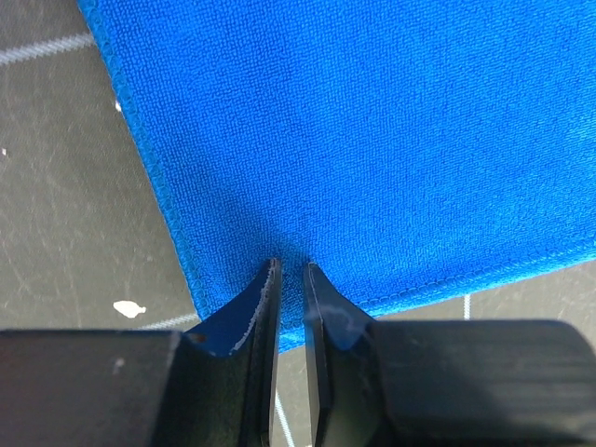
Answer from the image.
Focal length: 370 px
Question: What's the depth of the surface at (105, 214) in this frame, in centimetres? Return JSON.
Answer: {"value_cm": 13.2}

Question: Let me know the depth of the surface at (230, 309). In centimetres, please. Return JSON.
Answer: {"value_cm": 9.4}

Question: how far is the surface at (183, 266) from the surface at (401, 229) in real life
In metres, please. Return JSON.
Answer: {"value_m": 0.087}

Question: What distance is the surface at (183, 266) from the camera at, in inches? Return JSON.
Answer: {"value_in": 5.5}

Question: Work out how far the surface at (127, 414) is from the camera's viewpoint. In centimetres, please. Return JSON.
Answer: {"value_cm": 2.9}

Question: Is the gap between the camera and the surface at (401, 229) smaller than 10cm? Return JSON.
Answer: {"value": false}

